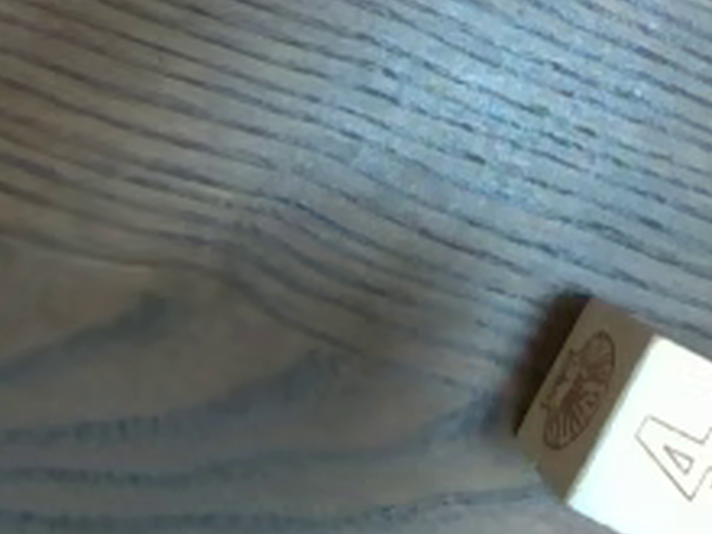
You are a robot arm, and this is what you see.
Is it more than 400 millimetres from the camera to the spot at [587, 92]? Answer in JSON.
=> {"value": false}
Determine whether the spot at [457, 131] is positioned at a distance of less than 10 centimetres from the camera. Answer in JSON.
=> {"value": false}
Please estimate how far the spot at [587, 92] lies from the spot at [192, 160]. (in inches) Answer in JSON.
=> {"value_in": 2.8}
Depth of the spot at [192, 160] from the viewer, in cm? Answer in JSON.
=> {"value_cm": 17.9}
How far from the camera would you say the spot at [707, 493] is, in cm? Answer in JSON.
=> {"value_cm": 16.8}
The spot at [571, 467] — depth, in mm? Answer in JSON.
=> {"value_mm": 168}
